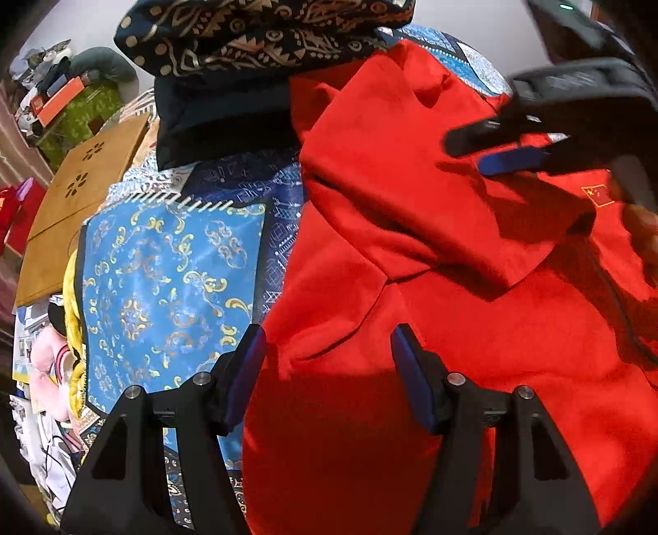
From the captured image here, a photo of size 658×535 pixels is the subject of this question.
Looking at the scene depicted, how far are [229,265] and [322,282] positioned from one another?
7.8 centimetres

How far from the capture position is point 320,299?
132 millimetres

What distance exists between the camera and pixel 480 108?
218 millimetres

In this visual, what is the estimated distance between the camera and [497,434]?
0.059 meters

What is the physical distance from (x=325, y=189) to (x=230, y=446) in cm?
18.0

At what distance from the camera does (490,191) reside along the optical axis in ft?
0.472

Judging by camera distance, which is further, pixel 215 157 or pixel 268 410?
pixel 215 157

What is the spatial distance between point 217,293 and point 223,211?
0.068 meters

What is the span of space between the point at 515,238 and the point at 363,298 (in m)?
0.109

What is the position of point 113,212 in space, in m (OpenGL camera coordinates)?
(-0.193, 0.049, -0.163)

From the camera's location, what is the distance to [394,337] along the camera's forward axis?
4.33 inches

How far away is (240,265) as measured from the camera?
0.174 meters

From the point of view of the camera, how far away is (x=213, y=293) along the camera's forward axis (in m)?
0.161

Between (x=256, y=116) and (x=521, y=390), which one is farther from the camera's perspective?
(x=256, y=116)

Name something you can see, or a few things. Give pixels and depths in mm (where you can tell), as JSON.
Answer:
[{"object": "blue patterned bedspread", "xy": [165, 288], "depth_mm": 152}, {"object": "large red jacket", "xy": [473, 321]}, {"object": "wooden board", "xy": [78, 194]}]

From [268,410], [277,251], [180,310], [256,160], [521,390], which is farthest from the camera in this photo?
[256,160]

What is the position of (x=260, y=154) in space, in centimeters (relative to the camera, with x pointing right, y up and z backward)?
(-6.7, 10.9, -22.6)

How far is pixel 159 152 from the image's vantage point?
0.691ft
